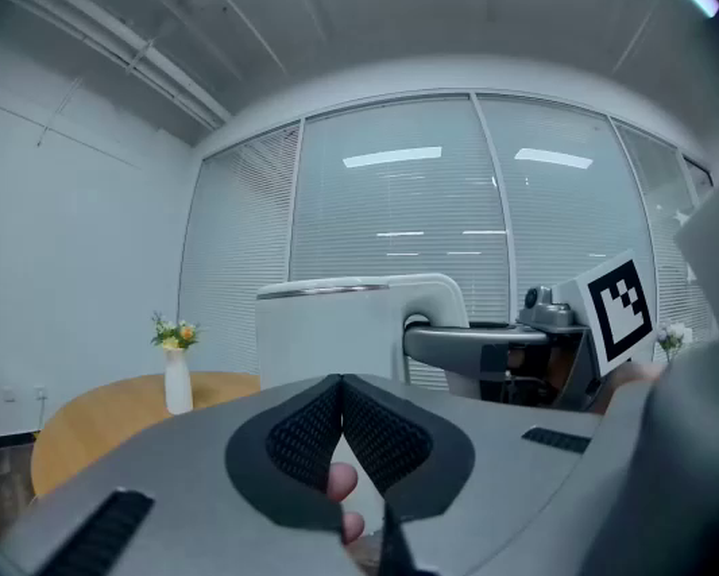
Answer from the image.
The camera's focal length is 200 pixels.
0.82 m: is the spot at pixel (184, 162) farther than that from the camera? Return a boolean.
true
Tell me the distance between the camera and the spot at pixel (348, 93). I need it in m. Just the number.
1.055
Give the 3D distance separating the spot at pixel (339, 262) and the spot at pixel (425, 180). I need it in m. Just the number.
0.609
